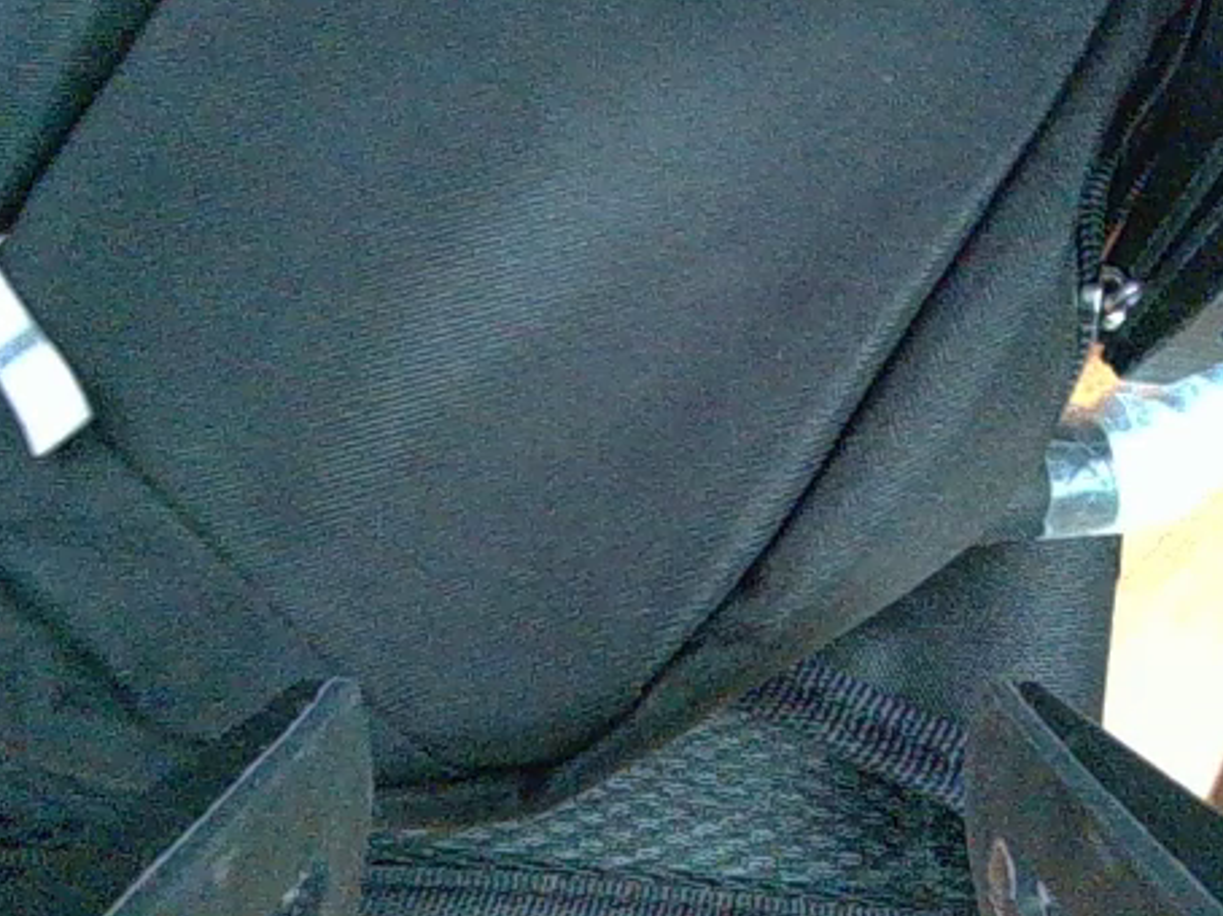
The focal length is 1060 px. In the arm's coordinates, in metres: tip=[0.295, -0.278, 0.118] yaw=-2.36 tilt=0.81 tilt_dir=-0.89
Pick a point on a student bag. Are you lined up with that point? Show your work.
Student bag: at (569, 257)
Spot straight below the gripper: (638, 758)
Gap right in the image ~ -0.011 m
Gap up in the image ~ 0.057 m
Image right, in the arm's axes = (cos(yaw), sin(yaw)) = (cos(-2.36), sin(-2.36)) = (-0.710, -0.704)
Image up, in the arm's axes = (-sin(yaw), cos(yaw)) = (0.704, -0.710)
Move = gap right * image right + gap up * image up = -0.011 * (-0.710, -0.704) + 0.057 * (0.704, -0.710) = (0.048, -0.033) m
New position = tip + move = (0.295, -0.278) + (0.048, -0.033) = (0.343, -0.311) m
Length of the move = sqrt(0.048**2 + (-0.033)**2) = 0.058 m
Lined up (within 0.02 m)? 0.058 >= 0.02, so no
